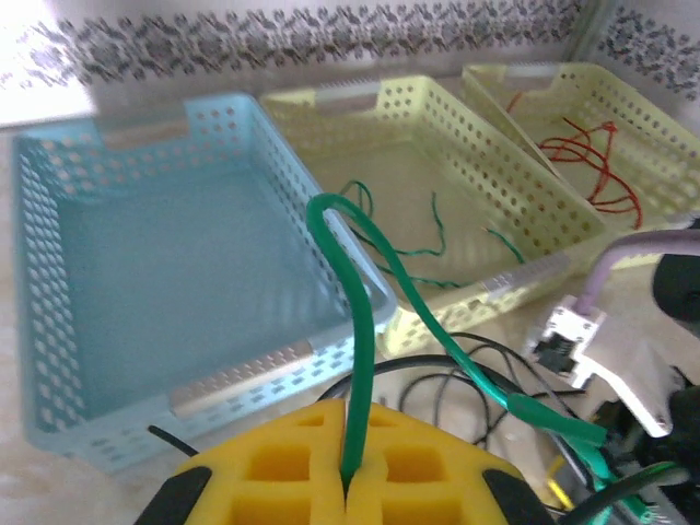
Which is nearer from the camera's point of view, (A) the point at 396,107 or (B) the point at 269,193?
(B) the point at 269,193

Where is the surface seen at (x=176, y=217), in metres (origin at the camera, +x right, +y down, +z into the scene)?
(-0.161, -0.048, 0.417)

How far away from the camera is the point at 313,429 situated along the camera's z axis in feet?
0.25

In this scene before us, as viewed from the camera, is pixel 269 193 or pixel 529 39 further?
pixel 529 39

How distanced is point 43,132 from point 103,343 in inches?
7.44

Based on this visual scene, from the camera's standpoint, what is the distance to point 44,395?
22.2 cm

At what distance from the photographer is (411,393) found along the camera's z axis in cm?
32.4

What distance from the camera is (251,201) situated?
0.44 metres

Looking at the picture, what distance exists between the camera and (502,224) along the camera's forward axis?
17.57 inches

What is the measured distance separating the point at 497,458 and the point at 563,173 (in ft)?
1.80

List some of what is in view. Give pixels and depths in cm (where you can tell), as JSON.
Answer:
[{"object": "blue basket", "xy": [236, 366], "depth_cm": 23.3}, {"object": "green cable", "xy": [360, 328]}]

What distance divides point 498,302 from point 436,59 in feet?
1.60

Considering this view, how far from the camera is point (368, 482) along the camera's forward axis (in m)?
0.06

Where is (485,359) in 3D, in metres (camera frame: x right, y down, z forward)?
(0.116, 0.076, 0.350)

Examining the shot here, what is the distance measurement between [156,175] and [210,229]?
0.09 metres

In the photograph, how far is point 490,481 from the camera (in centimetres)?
6.1

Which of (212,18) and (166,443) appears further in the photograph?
(212,18)

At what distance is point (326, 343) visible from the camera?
0.25 meters
